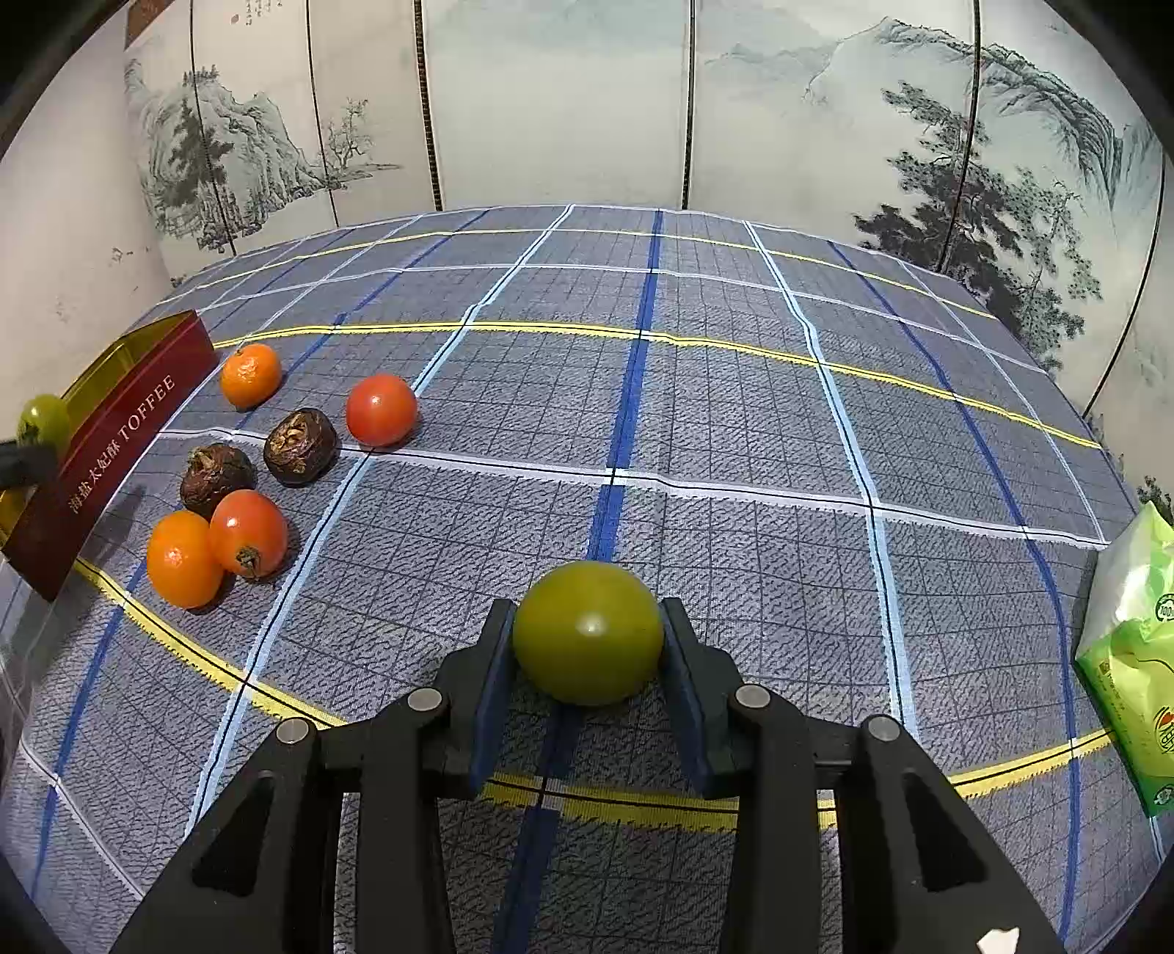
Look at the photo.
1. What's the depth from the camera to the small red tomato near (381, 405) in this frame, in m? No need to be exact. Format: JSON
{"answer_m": 0.17}
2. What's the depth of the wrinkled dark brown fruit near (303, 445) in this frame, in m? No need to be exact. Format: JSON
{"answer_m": 0.16}
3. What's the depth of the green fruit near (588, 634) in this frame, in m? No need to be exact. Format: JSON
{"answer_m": 0.09}
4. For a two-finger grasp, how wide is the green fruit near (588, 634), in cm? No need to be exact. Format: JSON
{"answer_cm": 3}
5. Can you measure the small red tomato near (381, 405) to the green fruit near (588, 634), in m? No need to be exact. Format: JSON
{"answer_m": 0.13}
